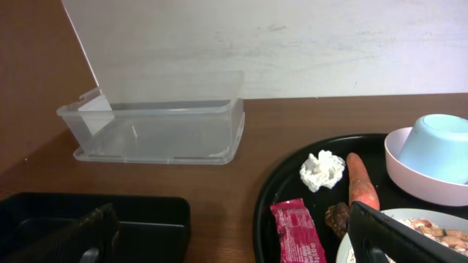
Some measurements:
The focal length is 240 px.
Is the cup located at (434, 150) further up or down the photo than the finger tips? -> Up.
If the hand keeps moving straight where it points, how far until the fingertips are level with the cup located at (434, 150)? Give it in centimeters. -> Approximately 16.2 cm.
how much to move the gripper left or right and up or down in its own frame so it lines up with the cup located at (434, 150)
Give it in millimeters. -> 229 mm to the right; 65 mm down.
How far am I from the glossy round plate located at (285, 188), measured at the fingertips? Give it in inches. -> Approximately 9.7 in.
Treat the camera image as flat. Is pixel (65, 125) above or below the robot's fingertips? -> Above.
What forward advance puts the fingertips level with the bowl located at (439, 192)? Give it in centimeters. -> Approximately 13.9 cm.
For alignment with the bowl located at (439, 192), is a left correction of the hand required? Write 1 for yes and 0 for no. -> 0
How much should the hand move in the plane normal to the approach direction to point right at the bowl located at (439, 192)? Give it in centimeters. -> 23.3 cm to the right; 10.7 cm down.
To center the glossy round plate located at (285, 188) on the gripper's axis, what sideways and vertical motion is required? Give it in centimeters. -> 7.0 cm to the right; 14.2 cm down.
